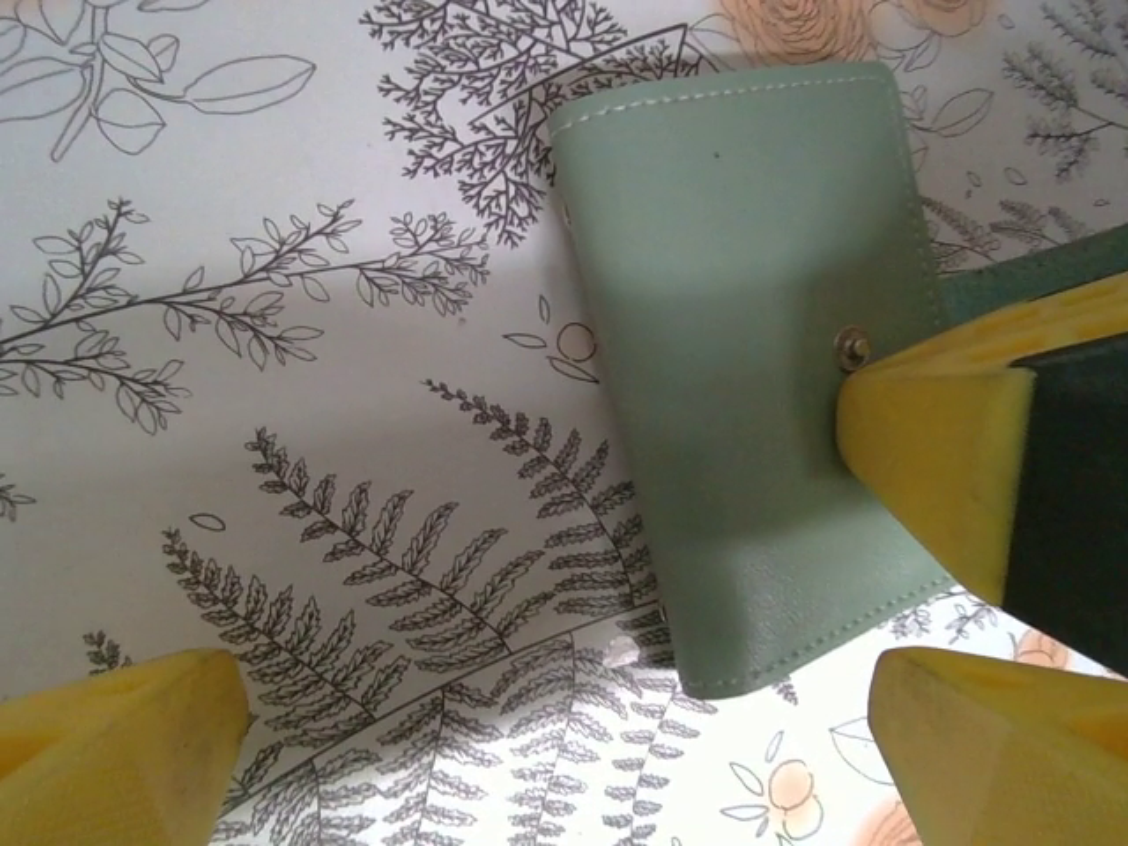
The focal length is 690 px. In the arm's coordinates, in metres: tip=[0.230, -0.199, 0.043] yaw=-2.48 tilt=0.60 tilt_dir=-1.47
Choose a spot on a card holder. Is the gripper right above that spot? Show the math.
Card holder: at (749, 353)
Spot straight below the gripper: (524, 625)
Gap right in the picture ~ 0.036 m
Gap up in the picture ~ 0.048 m
Picture right, in the arm's axes = (cos(yaw), sin(yaw)) = (cos(-2.48), sin(-2.48)) = (-0.789, -0.614)
Picture up, in the arm's axes = (-sin(yaw), cos(yaw)) = (0.614, -0.789)
Move = gap right * picture right + gap up * picture up = 0.036 * (-0.789, -0.614) + 0.048 * (0.614, -0.789) = (0.001, -0.060) m
Goal = tip + move = (0.230, -0.199) + (0.001, -0.060) = (0.231, -0.259) m
Distance to move = sqrt(0.001**2 + (-0.060)**2) = 0.060 m
Lined up (within 0.02 m)? 0.060 >= 0.02, so no
